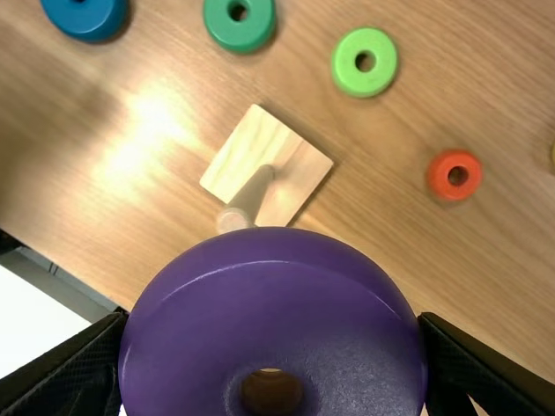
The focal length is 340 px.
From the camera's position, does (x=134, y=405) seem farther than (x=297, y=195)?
No

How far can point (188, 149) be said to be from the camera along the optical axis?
306 millimetres

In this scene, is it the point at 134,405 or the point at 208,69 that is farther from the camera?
the point at 208,69

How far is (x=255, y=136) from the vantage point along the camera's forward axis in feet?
0.938

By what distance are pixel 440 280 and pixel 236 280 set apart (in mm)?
309

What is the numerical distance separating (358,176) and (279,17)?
150 millimetres

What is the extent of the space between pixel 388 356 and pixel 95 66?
1.064 ft

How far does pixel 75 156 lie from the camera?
0.310 metres

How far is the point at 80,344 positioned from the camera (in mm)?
71

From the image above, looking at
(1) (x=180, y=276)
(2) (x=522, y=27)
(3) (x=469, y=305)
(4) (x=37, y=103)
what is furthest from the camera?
(3) (x=469, y=305)

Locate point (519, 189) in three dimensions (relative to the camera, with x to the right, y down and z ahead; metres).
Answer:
(0.216, -0.017, 0.307)

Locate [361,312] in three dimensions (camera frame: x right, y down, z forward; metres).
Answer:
(0.018, 0.022, 0.073)

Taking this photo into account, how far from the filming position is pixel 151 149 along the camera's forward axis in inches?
12.08

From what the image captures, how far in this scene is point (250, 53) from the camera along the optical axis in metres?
0.288

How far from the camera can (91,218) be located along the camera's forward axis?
0.322m

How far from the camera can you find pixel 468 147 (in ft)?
0.984

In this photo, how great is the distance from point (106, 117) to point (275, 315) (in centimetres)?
29.5

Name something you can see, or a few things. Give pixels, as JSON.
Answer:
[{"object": "yellow ring", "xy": [554, 156]}, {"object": "purple ring", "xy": [276, 291]}, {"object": "bare peg", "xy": [253, 193]}]
